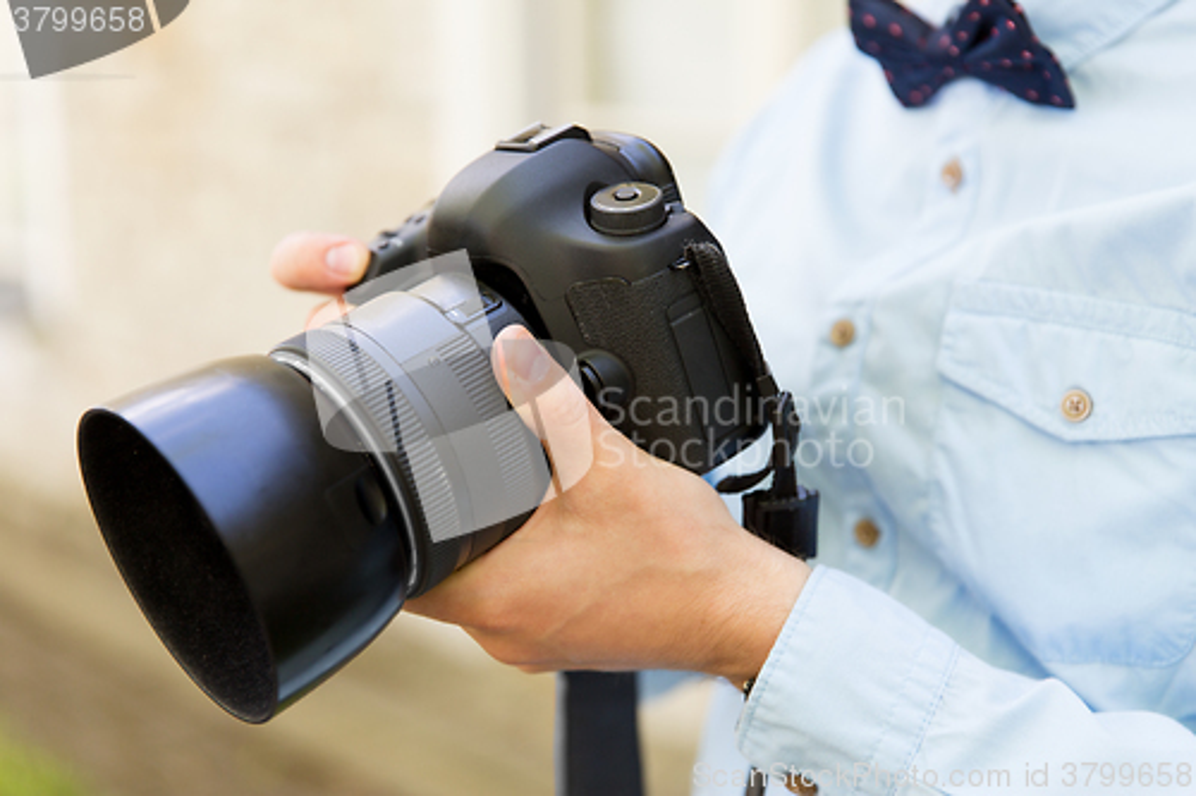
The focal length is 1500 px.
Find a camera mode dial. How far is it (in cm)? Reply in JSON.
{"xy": [630, 209], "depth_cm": 44.0}
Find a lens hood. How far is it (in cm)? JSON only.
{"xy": [242, 529], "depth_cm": 37.7}
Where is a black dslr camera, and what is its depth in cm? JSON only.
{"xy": [424, 414], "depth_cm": 41.2}
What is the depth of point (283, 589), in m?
0.382
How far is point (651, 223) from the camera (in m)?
0.442
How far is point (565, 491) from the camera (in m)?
0.420
